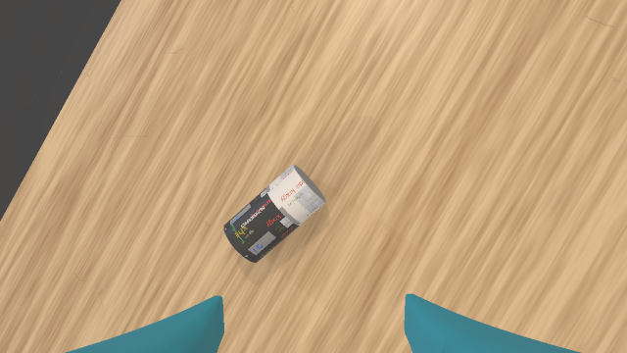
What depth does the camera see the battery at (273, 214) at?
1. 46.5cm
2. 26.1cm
2

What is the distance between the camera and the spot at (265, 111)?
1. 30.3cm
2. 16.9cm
1

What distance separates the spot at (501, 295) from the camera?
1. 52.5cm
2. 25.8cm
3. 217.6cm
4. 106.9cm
2

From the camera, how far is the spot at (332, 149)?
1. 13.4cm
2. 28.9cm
2

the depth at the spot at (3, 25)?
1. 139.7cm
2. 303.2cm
1

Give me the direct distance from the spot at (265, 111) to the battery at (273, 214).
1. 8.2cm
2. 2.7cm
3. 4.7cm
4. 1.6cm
1

